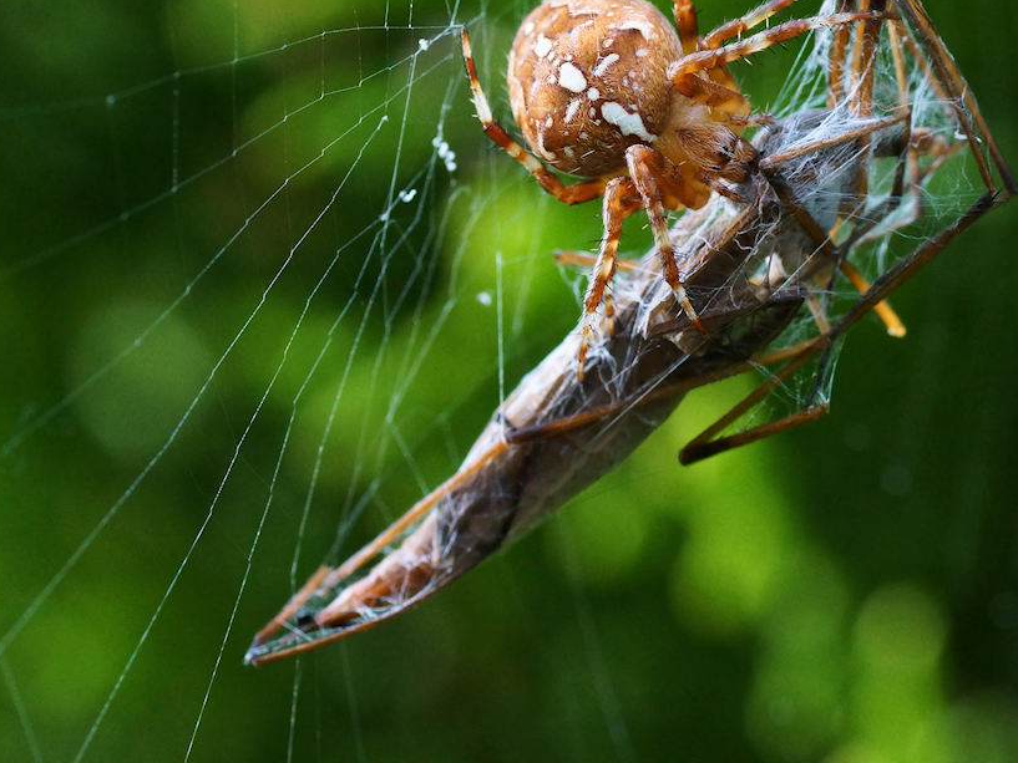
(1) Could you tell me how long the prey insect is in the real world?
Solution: 1.3 inches
